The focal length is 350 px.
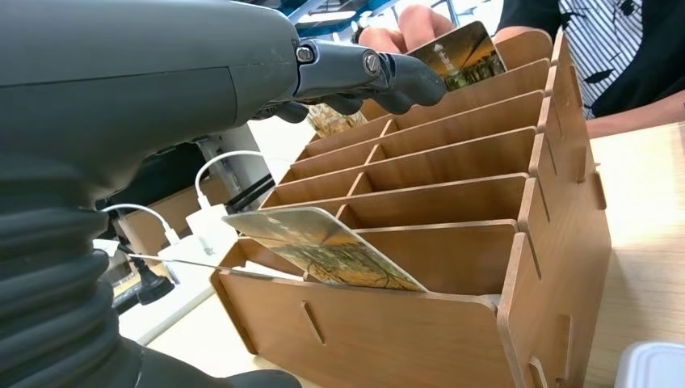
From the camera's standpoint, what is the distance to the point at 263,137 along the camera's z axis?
45.1cm

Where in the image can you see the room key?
[327,248]

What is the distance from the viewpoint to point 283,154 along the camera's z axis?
0.468 m
